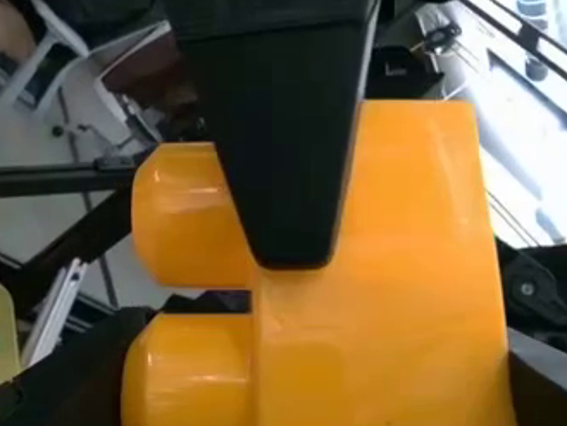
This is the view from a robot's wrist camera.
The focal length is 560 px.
Comparing pixel x=131, y=64 with pixel x=476, y=333, the nearer to the camera is pixel x=476, y=333.
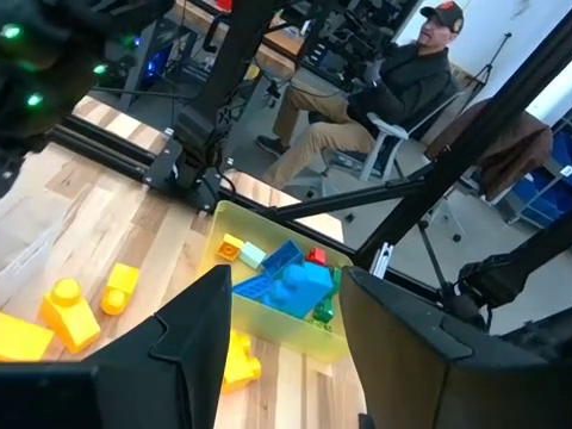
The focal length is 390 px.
Comparing pixel x=37, y=148 with pixel x=507, y=123, the nearer to the camera is pixel x=37, y=148.
